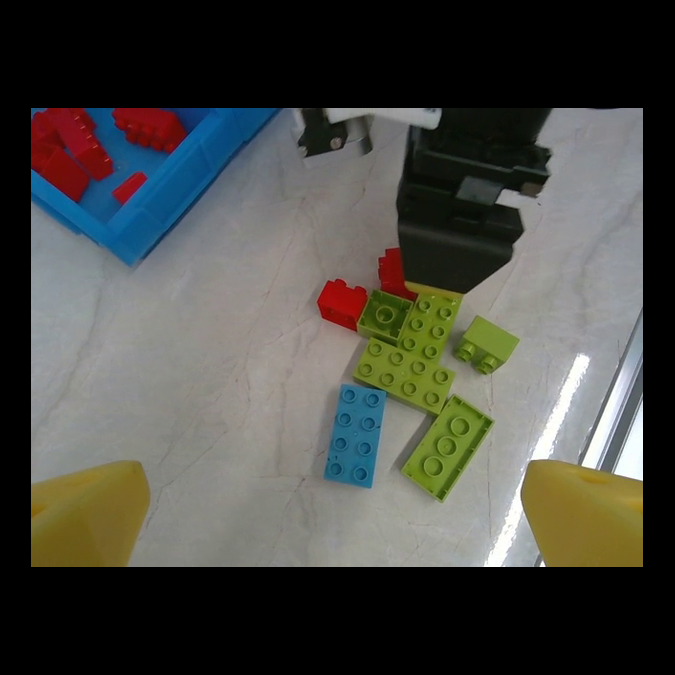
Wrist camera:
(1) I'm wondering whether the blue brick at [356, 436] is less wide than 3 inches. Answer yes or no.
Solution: yes
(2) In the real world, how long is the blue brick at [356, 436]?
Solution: 2.5 inches
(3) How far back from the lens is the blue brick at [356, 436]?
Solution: 9.7 inches
